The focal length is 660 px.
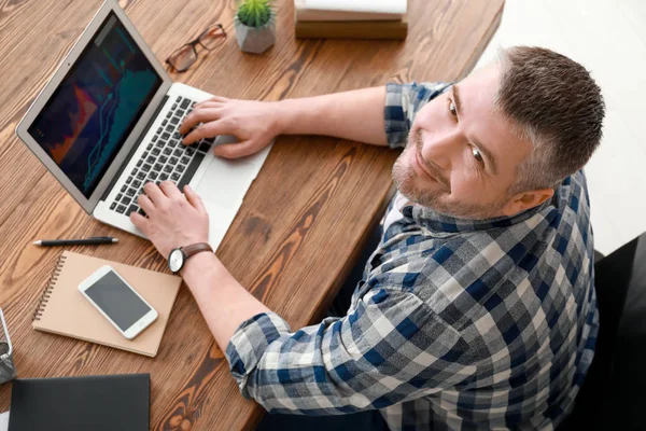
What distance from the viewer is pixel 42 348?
1.17 metres

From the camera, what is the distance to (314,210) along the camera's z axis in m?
1.33

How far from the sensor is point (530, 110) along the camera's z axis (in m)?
0.98

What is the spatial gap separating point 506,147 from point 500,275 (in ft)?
0.67

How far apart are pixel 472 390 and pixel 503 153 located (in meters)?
0.42

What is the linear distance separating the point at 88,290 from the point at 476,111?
759 millimetres

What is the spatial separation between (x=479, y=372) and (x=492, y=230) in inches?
9.2

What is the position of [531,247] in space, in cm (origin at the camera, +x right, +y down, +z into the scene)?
(35, 5, 109)

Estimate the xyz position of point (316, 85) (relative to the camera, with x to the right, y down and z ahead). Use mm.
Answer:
(-16, -293, 1483)

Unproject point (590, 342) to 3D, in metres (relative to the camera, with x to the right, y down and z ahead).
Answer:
(0.51, 0.24, 1.26)

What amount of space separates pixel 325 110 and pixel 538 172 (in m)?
0.53

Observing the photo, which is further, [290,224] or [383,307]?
[290,224]

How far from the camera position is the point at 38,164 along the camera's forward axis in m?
1.35

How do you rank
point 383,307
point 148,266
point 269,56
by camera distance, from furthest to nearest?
point 269,56, point 148,266, point 383,307

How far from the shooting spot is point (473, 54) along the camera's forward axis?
1.52 metres

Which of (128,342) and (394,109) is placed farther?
(394,109)

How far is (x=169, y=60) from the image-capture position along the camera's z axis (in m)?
1.47

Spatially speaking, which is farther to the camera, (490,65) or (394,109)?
(394,109)

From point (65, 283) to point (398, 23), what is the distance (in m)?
0.91

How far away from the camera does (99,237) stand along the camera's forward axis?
49.9 inches

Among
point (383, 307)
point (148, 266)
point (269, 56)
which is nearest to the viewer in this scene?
point (383, 307)

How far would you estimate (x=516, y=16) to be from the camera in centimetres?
276

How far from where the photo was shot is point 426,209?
1.17 m
